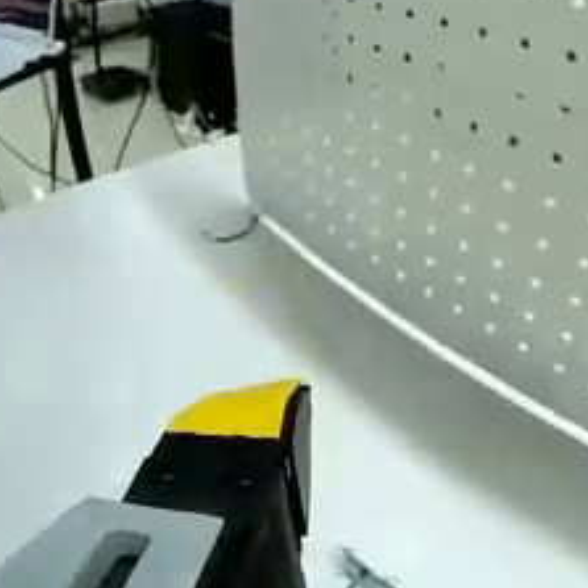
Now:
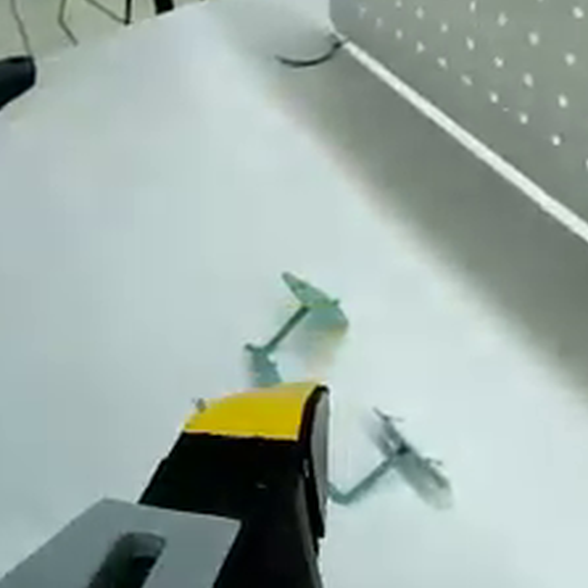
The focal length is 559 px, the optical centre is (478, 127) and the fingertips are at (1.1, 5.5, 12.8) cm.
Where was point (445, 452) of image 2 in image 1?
[400, 572]
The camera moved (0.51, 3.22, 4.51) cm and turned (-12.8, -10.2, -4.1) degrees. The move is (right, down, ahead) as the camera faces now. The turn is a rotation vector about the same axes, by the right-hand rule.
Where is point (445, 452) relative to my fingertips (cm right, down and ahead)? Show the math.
In image 1: (400, 572)
Lens distortion: too large to triangulate
Estimated depth ≈ 20.6 cm
Right of the camera ≈ -1.4 cm
Down from the camera ≈ 13.7 cm
From the fingertips = (right, down, depth) - fingertips = (-1.4, 13.7, 20.6) - (1.1, 5.5, 12.8) = (-2.5, 8.2, 7.8) cm
Is that point where the fingertips would close? no
